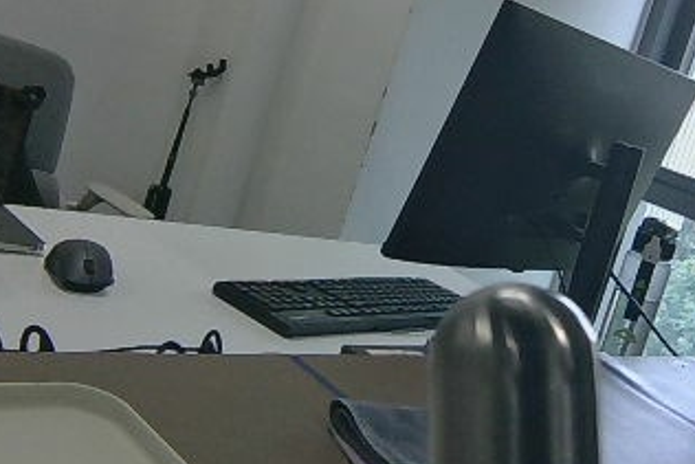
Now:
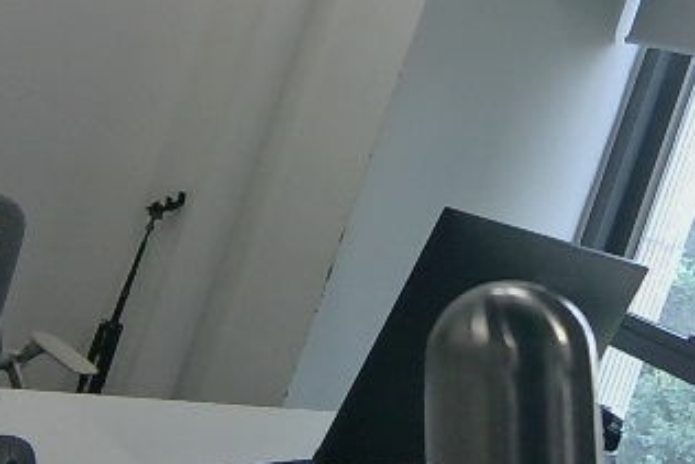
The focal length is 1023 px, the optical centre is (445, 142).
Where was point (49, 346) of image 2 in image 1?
[106, 196]
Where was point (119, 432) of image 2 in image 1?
[185, 250]
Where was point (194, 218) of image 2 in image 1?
[237, 82]
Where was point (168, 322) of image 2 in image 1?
[216, 183]
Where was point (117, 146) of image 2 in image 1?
[157, 12]
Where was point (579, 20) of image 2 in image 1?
out of view
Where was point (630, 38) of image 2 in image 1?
out of view
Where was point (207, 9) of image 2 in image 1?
out of view
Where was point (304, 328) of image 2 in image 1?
[351, 182]
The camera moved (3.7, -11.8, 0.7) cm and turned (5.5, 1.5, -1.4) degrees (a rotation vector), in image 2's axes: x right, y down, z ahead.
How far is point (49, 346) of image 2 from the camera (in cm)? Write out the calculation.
Match in image 1: (106, 196)
Lens distortion: small
Without the rotation = (106, 196) rotated by (-5.5, -1.5, 1.4) degrees = (70, 287)
Disparity in y = 287 - 346 = -59 px
Pixels from centre = 287 - 142 = 145 px
Depth = (focal length * move down - pixels from centre * move ahead) / disparity = (1023 * (-11.8) - 145 * 0.7) / (-59) = (-12071.4 - 101.5) / (-59) = -12172.9 / (-59) = 206.3 cm
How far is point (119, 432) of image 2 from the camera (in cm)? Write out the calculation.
Match in image 1: (185, 250)
Lens distortion: small
Without the rotation = (185, 250) rotated by (-5.5, -1.5, 1.4) degrees = (148, 345)
Disparity in y = 345 - 432 = -87 px
Pixels from centre = 345 - 142 = 203 px
Depth = (focal length * move down - pixels from centre * move ahead) / disparity = (1023 * (-11.8) - 203 * 0.7) / (-87) = (-12071.4 - 142.1) / (-87) = -12213.5 / (-87) = 140.4 cm
